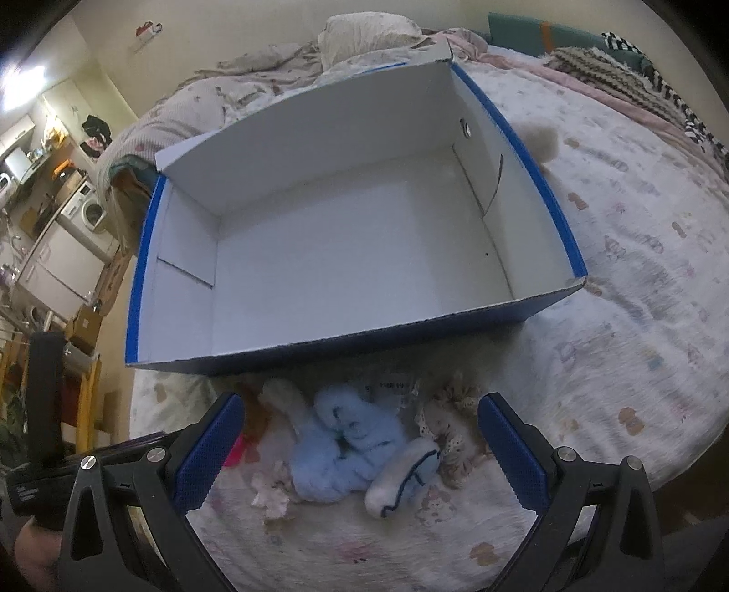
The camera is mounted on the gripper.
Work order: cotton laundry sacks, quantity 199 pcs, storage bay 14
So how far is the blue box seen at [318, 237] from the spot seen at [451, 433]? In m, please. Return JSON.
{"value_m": 0.230}
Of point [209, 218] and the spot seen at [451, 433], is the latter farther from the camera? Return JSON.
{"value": false}
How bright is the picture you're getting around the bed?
It's rather dim and greyish around the bed, with a bright light glaring at the upper left.
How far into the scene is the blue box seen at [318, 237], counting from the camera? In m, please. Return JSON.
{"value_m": 0.292}
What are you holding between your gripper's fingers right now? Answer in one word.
Nothing
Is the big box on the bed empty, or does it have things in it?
It's empty
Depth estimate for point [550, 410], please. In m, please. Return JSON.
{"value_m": 0.171}
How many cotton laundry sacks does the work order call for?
The work order calls for 199 pcs of cotton laundry sacks.
